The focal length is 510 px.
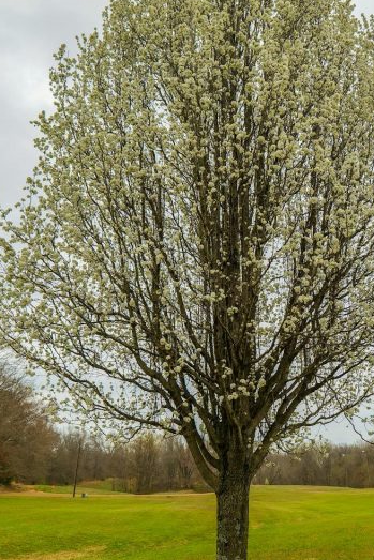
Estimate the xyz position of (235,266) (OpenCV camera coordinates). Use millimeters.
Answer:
(1112, -322, 11711)

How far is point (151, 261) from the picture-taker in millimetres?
10540

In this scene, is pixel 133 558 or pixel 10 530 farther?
pixel 10 530

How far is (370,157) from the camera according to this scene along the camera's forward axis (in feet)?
38.7

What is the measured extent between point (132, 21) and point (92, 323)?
24.1 ft

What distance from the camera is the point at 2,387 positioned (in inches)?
2712

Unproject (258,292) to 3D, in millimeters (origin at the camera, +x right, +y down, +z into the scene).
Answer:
(1603, 283, 11348)

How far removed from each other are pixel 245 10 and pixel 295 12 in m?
1.37

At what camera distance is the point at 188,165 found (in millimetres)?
11424

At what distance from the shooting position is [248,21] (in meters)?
12.0

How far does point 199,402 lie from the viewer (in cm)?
1287

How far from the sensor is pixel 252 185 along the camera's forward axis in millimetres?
12151

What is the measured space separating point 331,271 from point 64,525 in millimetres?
31694

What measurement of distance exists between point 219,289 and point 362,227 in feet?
11.3

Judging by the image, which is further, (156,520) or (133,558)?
(156,520)

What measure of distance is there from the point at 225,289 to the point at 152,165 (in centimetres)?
320

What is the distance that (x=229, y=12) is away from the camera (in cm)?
1237

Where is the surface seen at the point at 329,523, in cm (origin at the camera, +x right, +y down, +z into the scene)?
(902, 1536, 3213)

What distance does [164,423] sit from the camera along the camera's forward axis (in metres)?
12.2

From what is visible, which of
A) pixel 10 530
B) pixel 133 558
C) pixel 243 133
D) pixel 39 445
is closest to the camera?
pixel 243 133

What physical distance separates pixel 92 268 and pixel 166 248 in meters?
1.63

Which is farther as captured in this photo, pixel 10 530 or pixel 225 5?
pixel 10 530

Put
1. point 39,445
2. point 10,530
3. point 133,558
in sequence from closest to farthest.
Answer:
point 133,558
point 10,530
point 39,445
